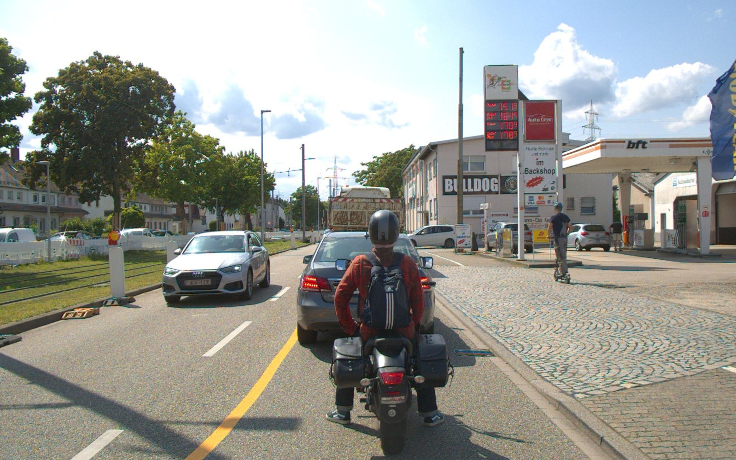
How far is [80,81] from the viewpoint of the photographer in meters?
39.3

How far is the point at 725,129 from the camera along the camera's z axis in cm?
1675

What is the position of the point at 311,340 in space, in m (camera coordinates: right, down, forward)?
(-0.75, 1.41, 8.74)

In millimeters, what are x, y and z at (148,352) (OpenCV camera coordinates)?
(-2772, 1480, 8326)

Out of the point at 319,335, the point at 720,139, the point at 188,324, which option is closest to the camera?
the point at 319,335

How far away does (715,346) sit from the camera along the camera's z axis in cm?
773

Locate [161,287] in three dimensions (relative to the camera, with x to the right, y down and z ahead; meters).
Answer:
(-5.70, 1.52, 18.17)

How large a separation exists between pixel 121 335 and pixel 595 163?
88.3 ft

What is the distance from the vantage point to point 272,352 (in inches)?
326

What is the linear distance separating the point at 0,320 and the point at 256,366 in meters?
6.32

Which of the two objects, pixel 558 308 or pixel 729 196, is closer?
pixel 558 308

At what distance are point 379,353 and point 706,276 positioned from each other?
16.4 metres

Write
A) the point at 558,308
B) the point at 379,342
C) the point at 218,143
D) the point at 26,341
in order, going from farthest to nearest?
the point at 218,143
the point at 558,308
the point at 26,341
the point at 379,342

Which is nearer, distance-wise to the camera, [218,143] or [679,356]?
[679,356]

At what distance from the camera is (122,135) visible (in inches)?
1511

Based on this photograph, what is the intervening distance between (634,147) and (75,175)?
30.0 m

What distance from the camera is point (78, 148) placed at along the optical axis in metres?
38.4

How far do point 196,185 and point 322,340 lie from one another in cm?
5390

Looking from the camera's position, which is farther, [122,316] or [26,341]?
[122,316]

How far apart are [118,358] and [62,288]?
39.7ft

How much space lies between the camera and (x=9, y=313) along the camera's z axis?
488 inches

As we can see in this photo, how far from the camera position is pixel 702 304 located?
11684 mm

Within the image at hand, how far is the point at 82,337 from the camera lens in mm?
9935
